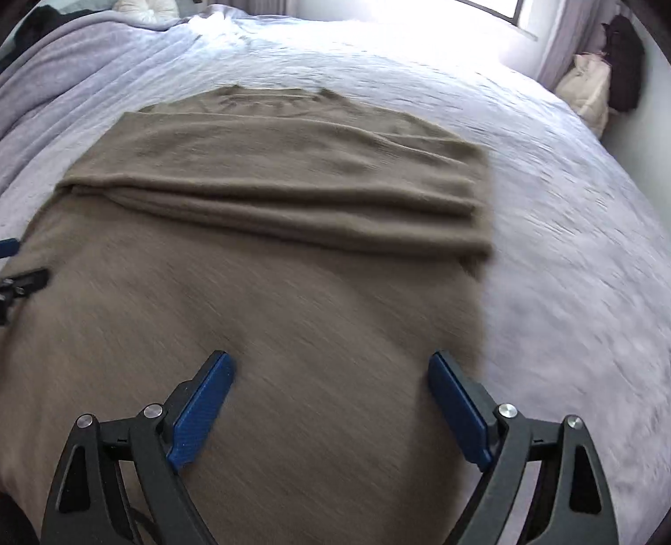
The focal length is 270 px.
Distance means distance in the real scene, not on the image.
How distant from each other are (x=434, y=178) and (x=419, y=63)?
0.491 metres

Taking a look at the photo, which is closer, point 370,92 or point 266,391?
point 266,391

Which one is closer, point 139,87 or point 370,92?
point 370,92

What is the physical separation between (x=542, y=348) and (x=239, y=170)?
0.213m

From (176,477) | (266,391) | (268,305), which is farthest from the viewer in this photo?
(268,305)

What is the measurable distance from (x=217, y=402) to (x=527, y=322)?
6.16 inches

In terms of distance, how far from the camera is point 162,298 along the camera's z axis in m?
0.117

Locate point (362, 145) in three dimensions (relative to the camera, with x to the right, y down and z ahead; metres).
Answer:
(0.021, -0.100, 0.196)

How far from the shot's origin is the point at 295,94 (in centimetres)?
26.6

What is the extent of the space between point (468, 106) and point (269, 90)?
0.893ft

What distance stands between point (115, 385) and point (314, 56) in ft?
1.765

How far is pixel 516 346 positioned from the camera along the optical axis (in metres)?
0.114

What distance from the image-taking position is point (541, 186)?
0.700ft

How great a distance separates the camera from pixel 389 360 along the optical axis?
0.107m

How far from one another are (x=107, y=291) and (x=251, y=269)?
89 mm

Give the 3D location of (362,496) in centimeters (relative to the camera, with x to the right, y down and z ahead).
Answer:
(1.0, 8.0, 7.3)

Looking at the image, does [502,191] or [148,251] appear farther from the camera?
[502,191]

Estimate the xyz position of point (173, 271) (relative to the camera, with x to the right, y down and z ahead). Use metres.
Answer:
(-0.086, -0.001, 0.127)

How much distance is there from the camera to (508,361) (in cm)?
10.8

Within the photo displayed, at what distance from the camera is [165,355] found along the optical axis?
10.0cm

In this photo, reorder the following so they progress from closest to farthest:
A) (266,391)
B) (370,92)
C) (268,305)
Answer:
(266,391) → (268,305) → (370,92)

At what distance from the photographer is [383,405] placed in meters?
0.095

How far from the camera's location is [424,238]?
138 mm
